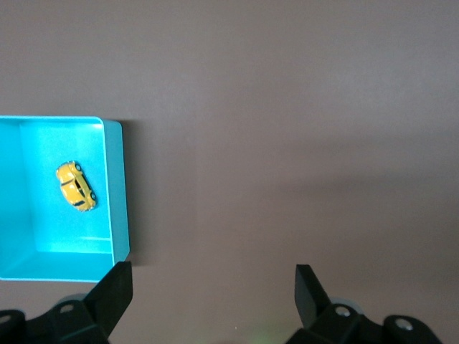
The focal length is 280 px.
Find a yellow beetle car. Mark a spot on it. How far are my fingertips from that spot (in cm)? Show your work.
Where the fingertips would meet: pixel (214, 280), depth ≈ 16.4 cm
Yellow beetle car: pixel (75, 189), depth ≈ 57.8 cm
Ahead = object depth - fingertip depth = 57.8 - 16.4 = 41.4 cm
Right of the fingertips ≈ -31.6 cm
Down from the fingertips ≈ -3.2 cm
Distance = √(ahead² + right² + down²) = √(41.4² + (-31.6)² + (-3.2)²) = 52.2 cm
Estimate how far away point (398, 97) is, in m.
0.56
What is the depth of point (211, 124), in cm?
58.1
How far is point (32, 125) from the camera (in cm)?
58.9
